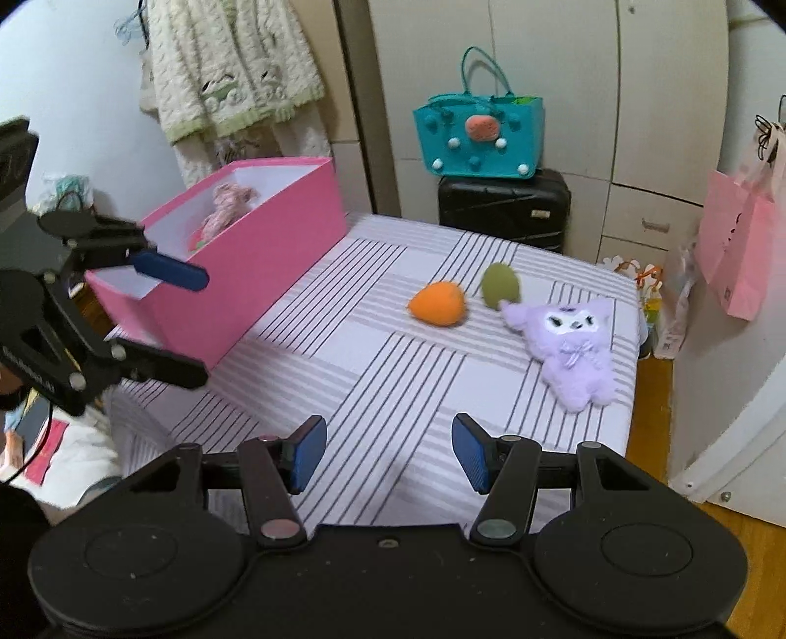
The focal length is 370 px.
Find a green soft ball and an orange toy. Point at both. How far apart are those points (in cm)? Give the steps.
Green soft ball: pixel (500, 282), depth ≈ 31.3 cm
Orange toy: pixel (437, 304), depth ≈ 31.4 cm
Gap across the image ≈ 6.1 cm
Depth gap = 31.4 - 31.3 = 0.1 cm
Straight-line distance = √(gap across the image² + depth gap²) = √(6.1² + 0.1²) = 6.1 cm
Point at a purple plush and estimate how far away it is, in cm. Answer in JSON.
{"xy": [569, 335], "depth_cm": 25.8}
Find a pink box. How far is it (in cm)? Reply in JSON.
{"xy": [263, 253], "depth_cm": 34.6}
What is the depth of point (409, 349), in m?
0.314
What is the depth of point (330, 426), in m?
0.269
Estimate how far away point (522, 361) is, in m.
0.289
